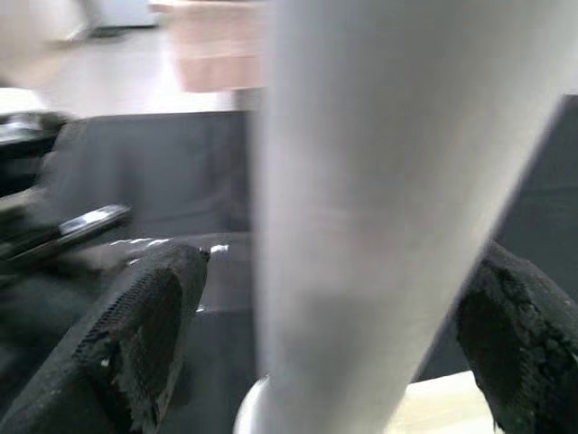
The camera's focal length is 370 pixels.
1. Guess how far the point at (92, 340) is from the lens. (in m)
0.061 m.
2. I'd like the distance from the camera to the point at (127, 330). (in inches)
2.6 in.
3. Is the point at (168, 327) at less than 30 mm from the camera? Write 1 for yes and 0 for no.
0
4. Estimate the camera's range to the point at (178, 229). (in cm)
28.2 cm.
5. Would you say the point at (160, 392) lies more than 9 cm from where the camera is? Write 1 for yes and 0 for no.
0
